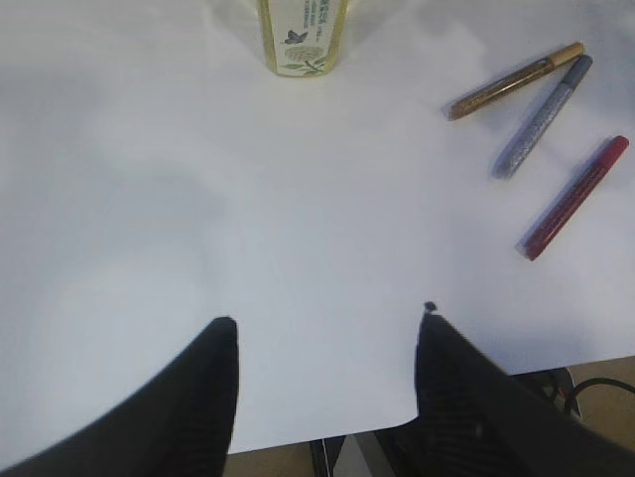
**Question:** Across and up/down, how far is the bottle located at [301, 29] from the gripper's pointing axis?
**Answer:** left by 1.5 cm; up by 7.6 cm

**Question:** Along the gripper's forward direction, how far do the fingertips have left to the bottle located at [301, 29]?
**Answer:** 24.9 cm

